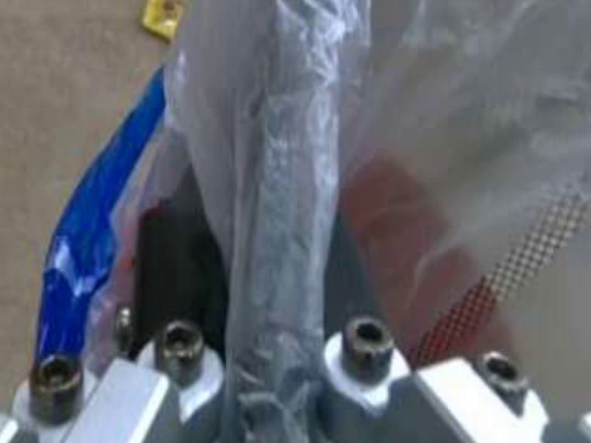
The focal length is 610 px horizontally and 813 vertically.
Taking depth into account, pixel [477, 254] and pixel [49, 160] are 46.7cm apart.
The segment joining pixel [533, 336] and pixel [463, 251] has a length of 3.7cm.
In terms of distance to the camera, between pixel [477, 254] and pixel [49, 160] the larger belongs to pixel [49, 160].
